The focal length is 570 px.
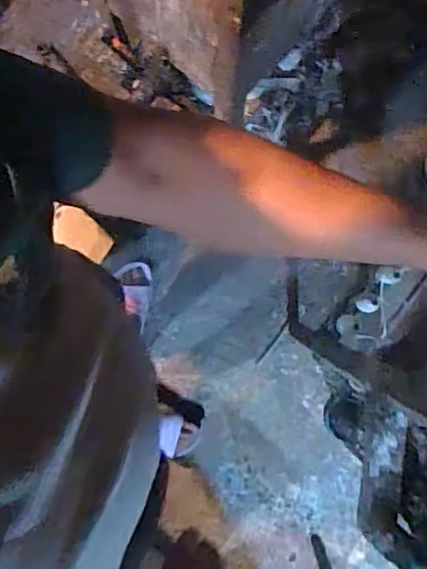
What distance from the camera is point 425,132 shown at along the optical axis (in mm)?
1473

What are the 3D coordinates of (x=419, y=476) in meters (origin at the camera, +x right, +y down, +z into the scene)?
(0.257, 0.225, 0.777)

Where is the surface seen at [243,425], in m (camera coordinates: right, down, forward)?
(0.077, 0.325, 1.524)

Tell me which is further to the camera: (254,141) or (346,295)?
(346,295)

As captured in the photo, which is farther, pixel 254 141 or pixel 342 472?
pixel 342 472

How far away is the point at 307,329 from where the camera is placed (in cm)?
148.5

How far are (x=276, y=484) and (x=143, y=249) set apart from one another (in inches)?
25.82

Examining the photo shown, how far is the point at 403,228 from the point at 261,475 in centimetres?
119.2

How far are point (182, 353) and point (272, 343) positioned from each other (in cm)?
22.9

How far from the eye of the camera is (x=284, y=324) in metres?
1.51

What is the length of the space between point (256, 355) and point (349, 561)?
1.645 ft

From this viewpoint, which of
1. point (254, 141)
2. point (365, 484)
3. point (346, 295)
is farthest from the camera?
point (346, 295)

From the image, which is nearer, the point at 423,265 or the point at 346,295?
the point at 423,265

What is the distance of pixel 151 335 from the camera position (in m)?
1.52

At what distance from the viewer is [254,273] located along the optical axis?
152.6 cm

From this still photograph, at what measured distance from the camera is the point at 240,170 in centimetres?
40.7

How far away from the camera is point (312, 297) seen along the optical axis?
1490mm

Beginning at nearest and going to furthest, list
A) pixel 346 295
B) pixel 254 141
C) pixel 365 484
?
pixel 254 141 < pixel 365 484 < pixel 346 295

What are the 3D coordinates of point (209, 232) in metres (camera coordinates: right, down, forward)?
(-0.003, -0.044, 0.448)

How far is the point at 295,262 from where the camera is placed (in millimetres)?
1498

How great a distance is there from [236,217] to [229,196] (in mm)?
23

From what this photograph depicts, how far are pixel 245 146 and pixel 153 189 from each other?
0.08 metres

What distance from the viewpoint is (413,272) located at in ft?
3.78
